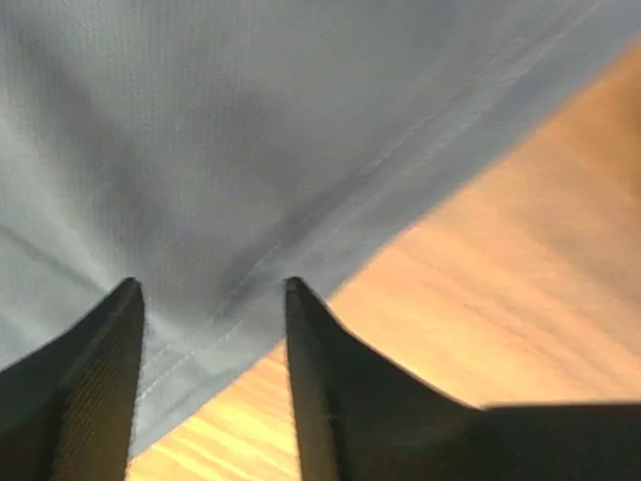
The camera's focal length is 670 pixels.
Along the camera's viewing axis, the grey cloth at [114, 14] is 0.131 m out.
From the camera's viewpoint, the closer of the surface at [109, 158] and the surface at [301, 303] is the surface at [301, 303].
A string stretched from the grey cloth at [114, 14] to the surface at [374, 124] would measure 0.062 m.
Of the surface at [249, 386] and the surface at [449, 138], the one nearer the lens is the surface at [449, 138].
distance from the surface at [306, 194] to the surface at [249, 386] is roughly 0.074 m
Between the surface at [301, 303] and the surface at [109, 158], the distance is 0.061 m.
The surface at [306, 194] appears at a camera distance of 0.163 m.
